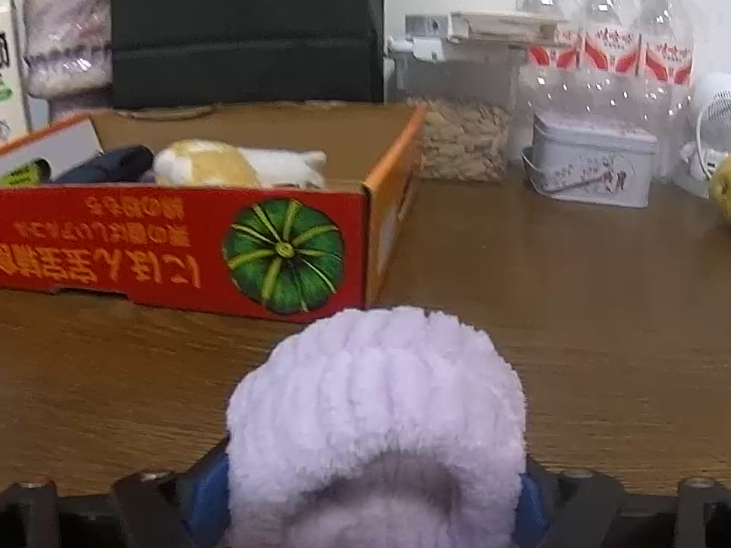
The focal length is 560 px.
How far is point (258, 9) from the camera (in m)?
0.42
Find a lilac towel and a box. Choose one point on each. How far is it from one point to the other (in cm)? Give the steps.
Lilac towel: pixel (376, 439), depth ~ 10.1 cm
Box: pixel (151, 244), depth ~ 26.2 cm
Gap in the image plane ~ 12.4 cm
Depth gap = 26.2 - 10.1 = 16.1 cm
Total distance = sqrt(gap in the image plane**2 + depth gap**2) = sqrt(12.4**2 + 16.1**2) = 20.3 cm
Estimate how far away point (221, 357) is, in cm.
24.9
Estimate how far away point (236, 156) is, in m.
0.31
